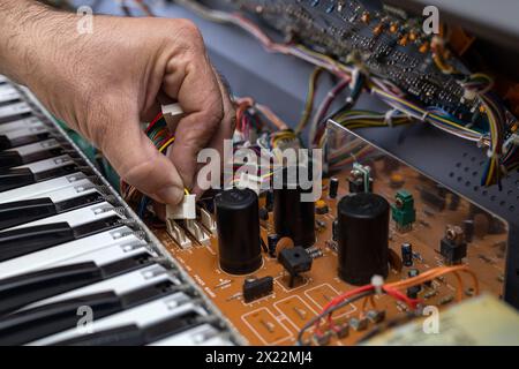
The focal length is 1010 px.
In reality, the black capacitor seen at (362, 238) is 2 centimetres wide.
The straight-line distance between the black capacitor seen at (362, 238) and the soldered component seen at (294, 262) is 3 centimetres.
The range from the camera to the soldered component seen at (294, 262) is 43 centimetres.
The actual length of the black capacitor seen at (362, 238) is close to 4 centimetres.
